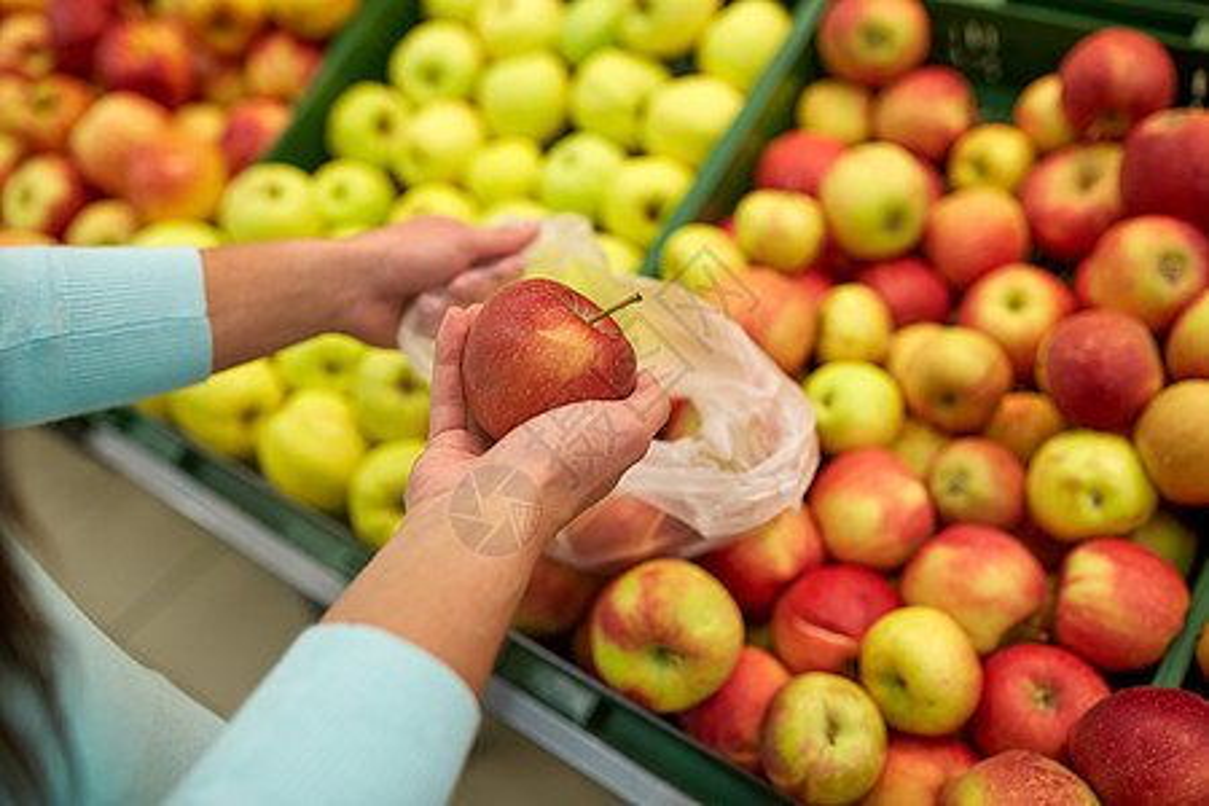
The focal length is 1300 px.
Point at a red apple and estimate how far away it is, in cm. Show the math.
Position in the image: (1033, 699)
Endpoints: (971, 734), (1092, 667)
Size in pixels = √((1092 − 971)² + (734 − 667)²) = 138 px
Actual size ≈ 6.9 cm
Distance from the camera = focal length × actual size / size in pixels = 1300 × 6.9 / 138 = 65.0 cm
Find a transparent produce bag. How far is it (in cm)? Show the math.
Position in the image: (691, 366)
Endpoints: (530, 248), (761, 522)
Size in pixels = √((761 − 530)² + (522 − 248)²) = 358 px
Actual size ≈ 19.4 cm
Distance from the camera = focal length × actual size / size in pixels = 1300 × 19.4 / 358 = 70.4 cm
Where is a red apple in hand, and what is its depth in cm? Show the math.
Position in the image: (541, 355)
Endpoints: (463, 374), (624, 334)
Size in pixels = √((624 − 463)² + (374 − 334)²) = 166 px
Actual size ≈ 7.4 cm
Distance from the camera = focal length × actual size / size in pixels = 1300 × 7.4 / 166 = 58.0 cm
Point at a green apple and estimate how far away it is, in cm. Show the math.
Position in the image: (312, 450)
Endpoints: (304, 390), (318, 509)
Size in pixels = √((318 − 304)² + (509 − 390)²) = 120 px
Actual size ≈ 7.6 cm
Distance from the camera = focal length × actual size / size in pixels = 1300 × 7.6 / 120 = 82.3 cm
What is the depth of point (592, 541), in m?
0.701
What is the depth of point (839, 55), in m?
0.888
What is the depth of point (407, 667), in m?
0.453
